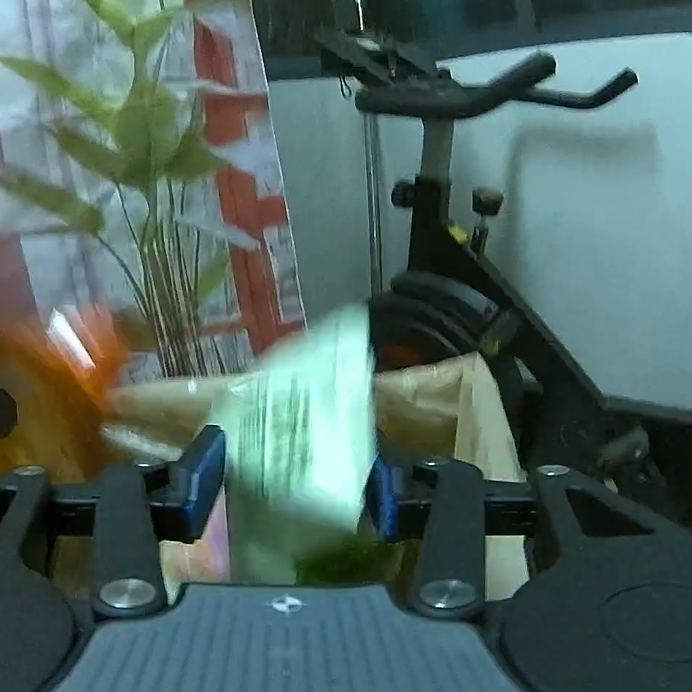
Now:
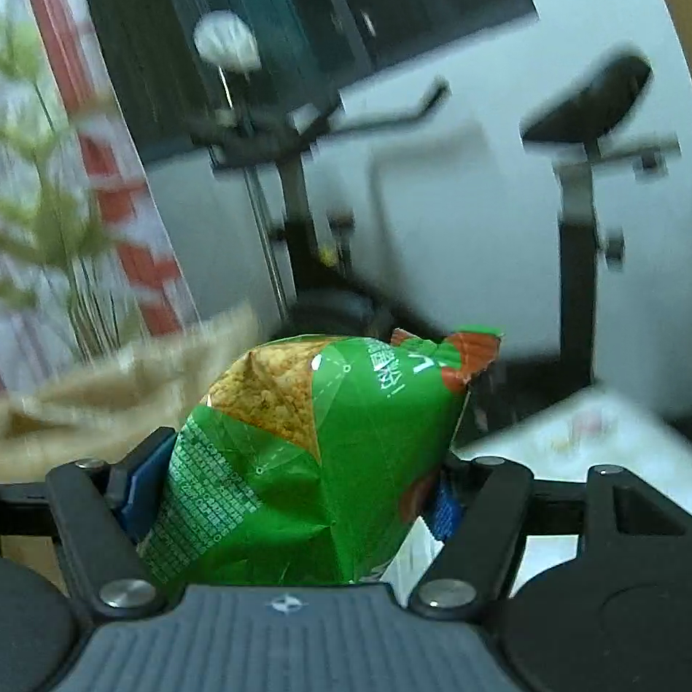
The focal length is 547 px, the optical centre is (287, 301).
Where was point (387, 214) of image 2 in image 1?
[520, 198]
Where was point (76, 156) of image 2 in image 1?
[186, 49]
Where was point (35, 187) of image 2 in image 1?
[126, 77]
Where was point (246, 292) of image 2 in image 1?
[340, 249]
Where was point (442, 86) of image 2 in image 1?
[631, 80]
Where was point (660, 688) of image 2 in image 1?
on the gripper
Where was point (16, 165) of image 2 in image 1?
[106, 46]
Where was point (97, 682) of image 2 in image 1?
on the gripper
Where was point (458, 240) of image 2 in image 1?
[596, 251]
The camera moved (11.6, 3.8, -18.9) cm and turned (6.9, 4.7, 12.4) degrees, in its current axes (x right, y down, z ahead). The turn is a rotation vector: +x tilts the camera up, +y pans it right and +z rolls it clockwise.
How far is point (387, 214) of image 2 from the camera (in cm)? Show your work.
Match in image 1: (520, 198)
Lens distortion: too large to triangulate
Estimated depth ≈ 130.2 cm
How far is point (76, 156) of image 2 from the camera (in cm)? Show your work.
Match in image 1: (186, 49)
Lens distortion: too large to triangulate
Estimated depth ≈ 88.4 cm
